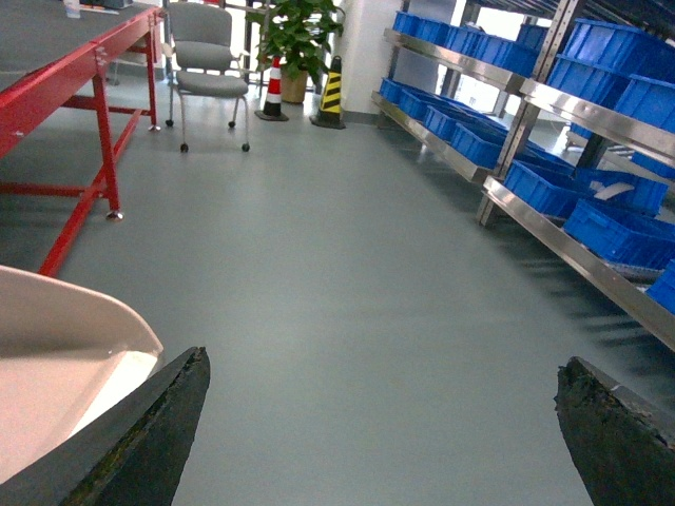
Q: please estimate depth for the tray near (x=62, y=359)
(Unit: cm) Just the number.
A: 23.3
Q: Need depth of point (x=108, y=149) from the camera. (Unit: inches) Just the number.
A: 77.1
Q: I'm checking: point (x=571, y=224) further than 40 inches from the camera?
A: Yes
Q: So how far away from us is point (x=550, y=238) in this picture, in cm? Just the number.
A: 213.1
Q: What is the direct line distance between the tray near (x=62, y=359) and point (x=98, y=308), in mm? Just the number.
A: 33
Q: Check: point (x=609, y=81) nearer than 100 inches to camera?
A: Yes
